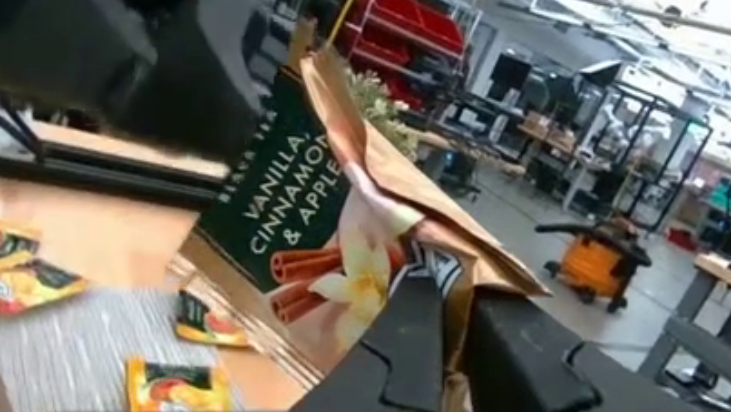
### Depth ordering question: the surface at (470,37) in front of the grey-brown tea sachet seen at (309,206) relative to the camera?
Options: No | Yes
No

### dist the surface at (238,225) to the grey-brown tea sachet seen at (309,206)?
1.8 cm

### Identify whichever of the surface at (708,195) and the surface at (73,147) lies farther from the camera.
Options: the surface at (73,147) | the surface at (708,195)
the surface at (708,195)

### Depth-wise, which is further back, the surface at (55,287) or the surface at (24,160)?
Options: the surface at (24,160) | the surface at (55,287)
the surface at (24,160)

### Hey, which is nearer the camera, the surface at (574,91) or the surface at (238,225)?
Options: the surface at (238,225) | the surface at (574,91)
the surface at (238,225)

